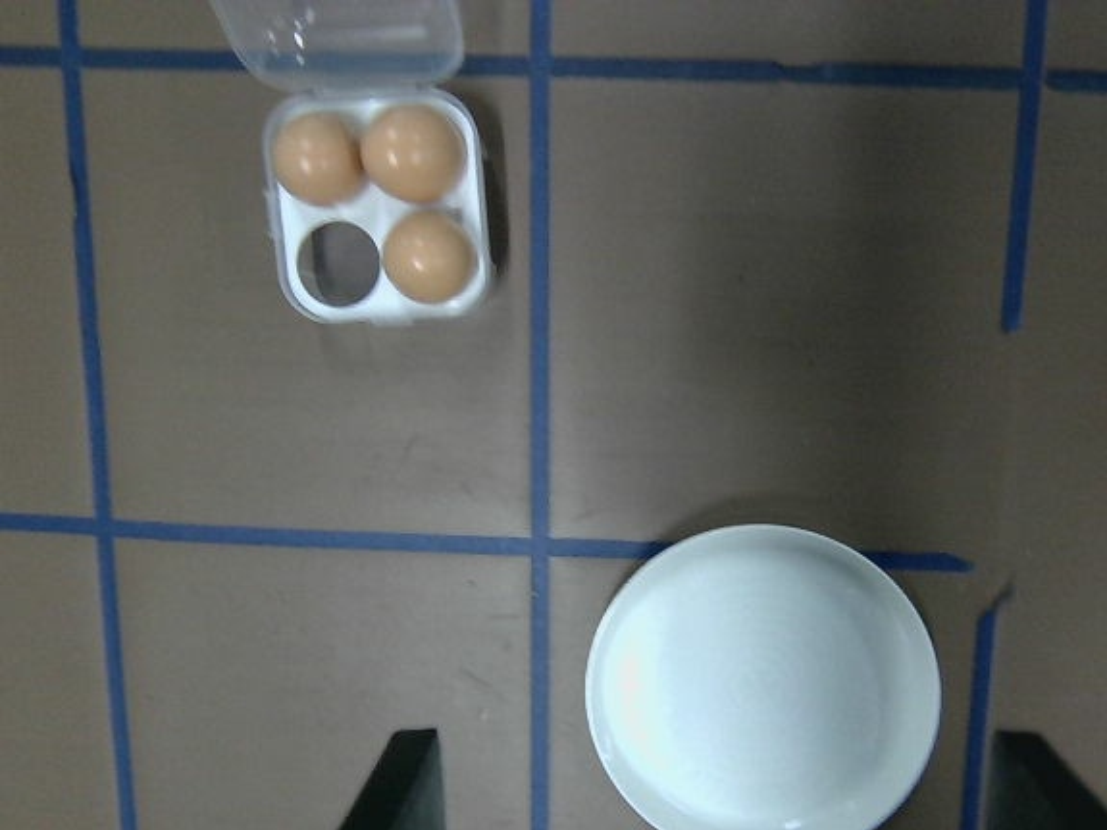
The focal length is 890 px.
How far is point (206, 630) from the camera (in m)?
0.49
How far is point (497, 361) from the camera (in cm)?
46.0
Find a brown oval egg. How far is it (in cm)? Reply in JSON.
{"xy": [412, 149], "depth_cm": 39.5}
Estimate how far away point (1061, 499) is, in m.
0.46
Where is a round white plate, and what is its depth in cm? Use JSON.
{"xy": [763, 684], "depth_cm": 47.5}
